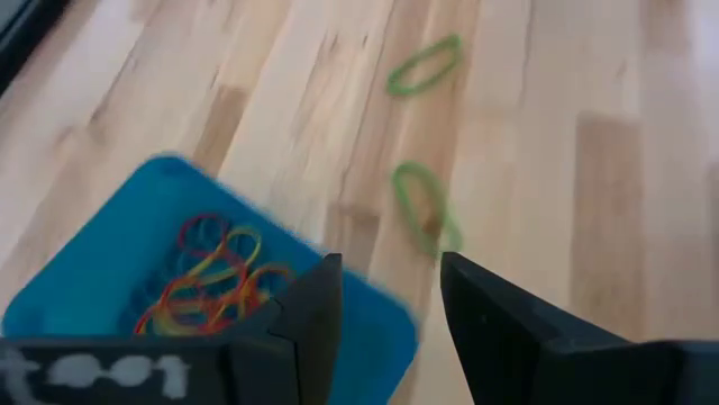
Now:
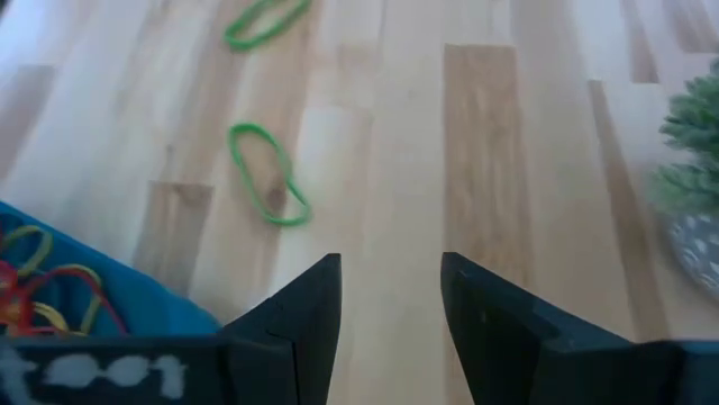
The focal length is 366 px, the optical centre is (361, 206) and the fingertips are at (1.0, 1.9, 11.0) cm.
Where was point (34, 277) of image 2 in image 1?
[254, 269]
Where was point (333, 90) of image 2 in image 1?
[479, 144]
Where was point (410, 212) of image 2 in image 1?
[541, 258]
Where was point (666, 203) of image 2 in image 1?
out of view
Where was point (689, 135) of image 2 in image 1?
out of view
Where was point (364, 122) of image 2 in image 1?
[505, 176]
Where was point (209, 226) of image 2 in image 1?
[378, 246]
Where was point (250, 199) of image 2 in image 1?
[410, 229]
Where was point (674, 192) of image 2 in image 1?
out of view
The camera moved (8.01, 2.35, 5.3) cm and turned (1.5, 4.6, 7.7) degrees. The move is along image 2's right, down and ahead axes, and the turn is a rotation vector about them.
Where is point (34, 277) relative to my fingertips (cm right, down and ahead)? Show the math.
In image 1: (254, 269)
Lens distortion: small
Corrected for the turn = (254, 269) rotated by (-1.5, -4.6, -7.7) degrees = (231, 297)
Parallax in x = 231 - 34 = 197 px
Pixels from centre = 231 - 361 = -130 px
Depth = (focal length * move right - pixels from centre * move ahead) / parallax = (366 * 8.01 - (-130) * 5.3) / 197 = (2931.66 - (-689)) / 197 = 3620.66 / 197 = 18.4 cm
Right of the camera: about -16.7 cm
Down from the camera: about 3.6 cm
Offset = (right, down, depth) - fingertips = (-16.7, 3.6, 18.4) - (1.0, 1.9, 11.0) = (-17.7, 1.7, 7.4) cm
Between the fingers? no
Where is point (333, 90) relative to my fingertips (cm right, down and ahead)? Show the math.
In image 1: (479, 144)
Lens distortion: small
Corrected for the turn = (479, 144) rotated by (-1.5, -4.6, -7.7) degrees = (439, 142)
Parallax in x = 439 - 333 = 106 px
Pixels from centre = 439 - 361 = 78 px
Depth = (focal length * move right - pixels from centre * move ahead) / parallax = (366 * 8.01 - 78 * 5.3) / 106 = (2931.66 - 413.4) / 106 = 2518.26 / 106 = 23.8 cm
Right of the camera = (x - centre x) * depth / focal length = (333 - 361) * 23.8 / 366 = -1.8 cm
Down from the camera = (y - centre y) * depth / focal length = (90 - 206) * 23.8 / 366 = -7.5 cm
Offset = (right, down, depth) - fingertips = (-1.8, -7.5, 23.8) - (1.0, 1.9, 11.0) = (-2.8, -9.4, 12.8) cm
Between the fingers? no
